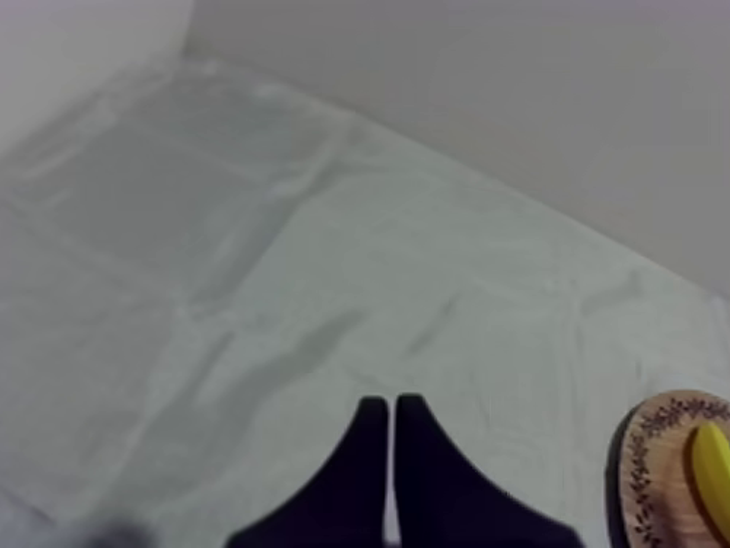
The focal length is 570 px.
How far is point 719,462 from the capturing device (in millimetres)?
357

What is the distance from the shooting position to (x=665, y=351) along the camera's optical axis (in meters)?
0.524

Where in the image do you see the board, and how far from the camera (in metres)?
(649,452), 0.392 metres

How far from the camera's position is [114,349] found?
33.2cm

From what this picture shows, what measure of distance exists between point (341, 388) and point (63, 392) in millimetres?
176

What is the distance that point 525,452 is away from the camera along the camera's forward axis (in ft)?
1.194

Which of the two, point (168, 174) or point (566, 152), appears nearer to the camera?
point (168, 174)

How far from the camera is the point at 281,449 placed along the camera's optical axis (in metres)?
0.314

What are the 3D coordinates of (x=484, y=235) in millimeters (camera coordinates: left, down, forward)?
(-121, -39, 564)

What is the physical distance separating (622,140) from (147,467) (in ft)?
1.974

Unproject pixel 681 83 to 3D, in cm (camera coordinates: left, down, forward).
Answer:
(-37.1, -22.6, 56.1)

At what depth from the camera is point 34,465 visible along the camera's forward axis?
252mm

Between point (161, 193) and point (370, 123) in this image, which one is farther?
point (370, 123)

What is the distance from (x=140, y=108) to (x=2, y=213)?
0.707 feet

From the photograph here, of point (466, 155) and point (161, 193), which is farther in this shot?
point (466, 155)

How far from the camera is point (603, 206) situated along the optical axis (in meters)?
0.654

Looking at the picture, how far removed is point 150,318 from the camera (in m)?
0.359

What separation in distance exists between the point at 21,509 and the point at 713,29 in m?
0.767
